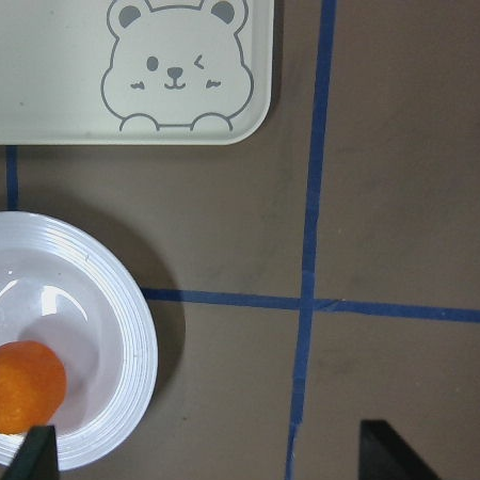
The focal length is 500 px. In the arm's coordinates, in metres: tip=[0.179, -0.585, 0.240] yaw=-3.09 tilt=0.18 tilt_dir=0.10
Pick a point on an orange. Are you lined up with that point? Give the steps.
Orange: pixel (18, 383)
Going straight down, the gripper lands at: (238, 291)
Gap right in the image ≈ -0.156 m
Gap up in the image ≈ -0.057 m
Image right, in the arm's axes = (cos(yaw), sin(yaw)) = (cos(-3.09), sin(-3.09)) = (-0.999, -0.052)
Image up, in the arm's axes = (-sin(yaw), cos(yaw)) = (0.052, -0.999)
Move = gap right × image right + gap up × image up = -0.156 × (-0.999, -0.052) + (-0.057) × (0.052, -0.999) = (0.153, 0.065) m
New position = tip + move = (0.179, -0.585) + (0.153, 0.065) = (0.332, -0.520) m
Distance to move = √(0.153² + 0.065²) = 0.166 m
Lined up (within 0.02 m)? 0.166 ≥ 0.02, so no
